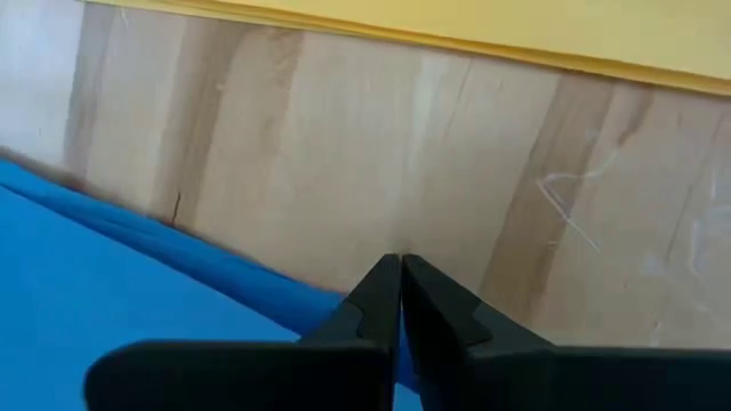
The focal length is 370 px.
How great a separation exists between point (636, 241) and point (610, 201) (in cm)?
1.3

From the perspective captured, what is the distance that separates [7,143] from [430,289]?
0.18 m

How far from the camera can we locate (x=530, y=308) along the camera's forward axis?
0.11 metres

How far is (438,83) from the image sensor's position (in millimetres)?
108

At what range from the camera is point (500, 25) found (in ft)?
0.33

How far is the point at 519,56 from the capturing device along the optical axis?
0.10 metres

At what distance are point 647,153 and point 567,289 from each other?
0.141ft

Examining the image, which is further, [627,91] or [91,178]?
[91,178]

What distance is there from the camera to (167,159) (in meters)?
0.13

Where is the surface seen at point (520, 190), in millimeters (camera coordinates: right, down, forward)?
(44, -6, 106)

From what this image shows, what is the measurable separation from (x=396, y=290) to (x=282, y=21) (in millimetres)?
92

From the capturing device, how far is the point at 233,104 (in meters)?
0.12

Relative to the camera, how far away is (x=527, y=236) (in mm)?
107

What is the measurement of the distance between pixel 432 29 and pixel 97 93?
0.404ft

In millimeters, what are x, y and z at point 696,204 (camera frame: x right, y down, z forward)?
(88, -1, 98)

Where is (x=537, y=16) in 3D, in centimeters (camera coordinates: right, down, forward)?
(4.6, -5.2, 9.9)

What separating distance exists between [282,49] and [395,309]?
0.298 ft

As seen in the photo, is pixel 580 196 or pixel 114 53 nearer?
pixel 580 196

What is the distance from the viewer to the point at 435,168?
111mm

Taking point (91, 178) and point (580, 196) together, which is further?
point (91, 178)

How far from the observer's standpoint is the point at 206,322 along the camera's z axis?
125mm
